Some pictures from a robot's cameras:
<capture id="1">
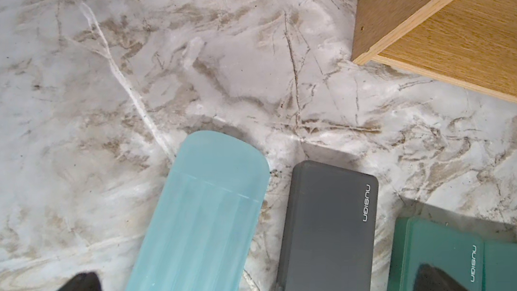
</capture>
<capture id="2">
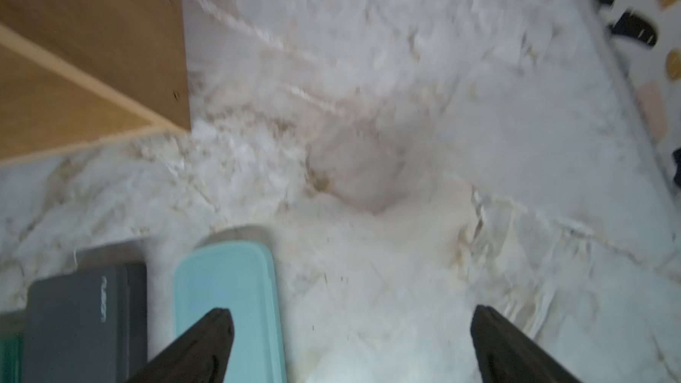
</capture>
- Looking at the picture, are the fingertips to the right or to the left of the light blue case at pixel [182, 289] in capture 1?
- right
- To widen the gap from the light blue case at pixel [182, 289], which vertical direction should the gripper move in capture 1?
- up
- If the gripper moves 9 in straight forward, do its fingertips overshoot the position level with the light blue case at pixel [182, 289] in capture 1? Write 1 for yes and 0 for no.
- 1
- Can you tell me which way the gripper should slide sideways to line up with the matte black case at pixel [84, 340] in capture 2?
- left
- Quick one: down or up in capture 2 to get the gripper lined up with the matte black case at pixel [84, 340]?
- down
